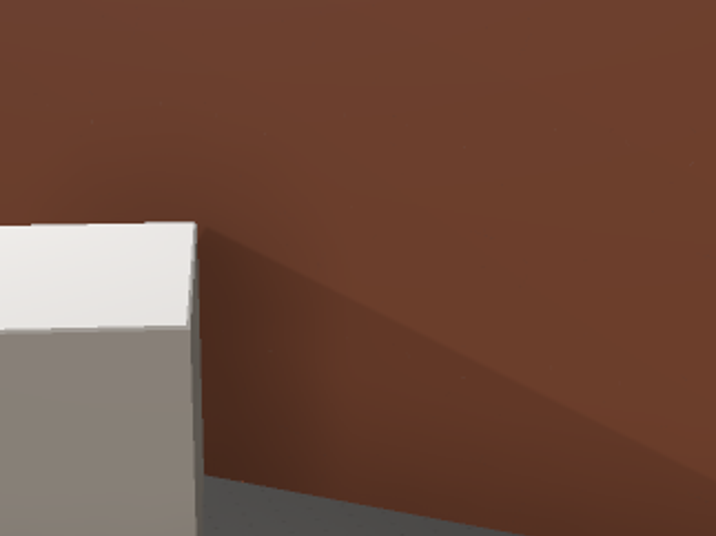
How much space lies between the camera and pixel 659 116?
44.1 cm

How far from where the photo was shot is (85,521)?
396mm

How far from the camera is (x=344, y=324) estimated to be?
1.640 feet

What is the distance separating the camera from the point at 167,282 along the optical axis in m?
0.435

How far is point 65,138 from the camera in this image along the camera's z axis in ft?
1.772

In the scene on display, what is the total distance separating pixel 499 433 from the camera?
48.0cm

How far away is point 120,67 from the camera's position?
525 millimetres

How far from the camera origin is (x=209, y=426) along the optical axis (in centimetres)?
53.1

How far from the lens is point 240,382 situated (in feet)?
1.713
